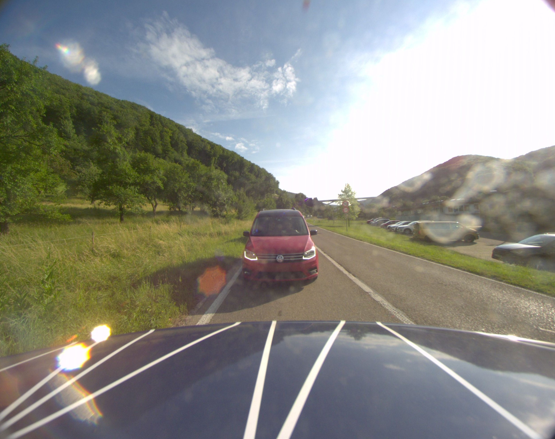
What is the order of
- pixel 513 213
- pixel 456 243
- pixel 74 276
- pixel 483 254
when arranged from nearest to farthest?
pixel 74 276 < pixel 483 254 < pixel 456 243 < pixel 513 213

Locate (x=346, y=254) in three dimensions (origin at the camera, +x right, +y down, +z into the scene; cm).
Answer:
(296, 150, 885)

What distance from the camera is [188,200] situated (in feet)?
89.7

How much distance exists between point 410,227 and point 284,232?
26.6 m

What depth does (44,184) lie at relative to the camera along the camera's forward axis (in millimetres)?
11554

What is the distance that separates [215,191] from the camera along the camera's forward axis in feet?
76.5

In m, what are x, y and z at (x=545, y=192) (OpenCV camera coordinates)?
(28.46, -2.86, 22.00)

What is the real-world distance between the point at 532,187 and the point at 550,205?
3.88 m

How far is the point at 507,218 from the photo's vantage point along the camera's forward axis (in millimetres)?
25016

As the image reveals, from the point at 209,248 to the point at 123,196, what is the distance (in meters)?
12.2

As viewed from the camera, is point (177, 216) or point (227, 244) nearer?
point (227, 244)

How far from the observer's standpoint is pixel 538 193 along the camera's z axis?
22.7 metres

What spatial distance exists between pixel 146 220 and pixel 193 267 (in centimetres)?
1812

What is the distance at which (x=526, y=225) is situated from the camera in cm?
2190

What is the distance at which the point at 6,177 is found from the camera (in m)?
7.84

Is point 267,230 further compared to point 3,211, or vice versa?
point 3,211

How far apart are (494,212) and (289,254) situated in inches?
1594

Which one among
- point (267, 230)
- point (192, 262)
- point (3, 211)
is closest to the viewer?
point (267, 230)

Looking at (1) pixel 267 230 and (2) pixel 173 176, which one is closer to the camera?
(1) pixel 267 230

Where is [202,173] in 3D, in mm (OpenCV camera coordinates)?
(-10361, -6397, 28002)

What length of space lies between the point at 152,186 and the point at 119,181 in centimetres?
475

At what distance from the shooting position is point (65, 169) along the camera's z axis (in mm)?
38163

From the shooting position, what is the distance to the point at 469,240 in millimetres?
18598
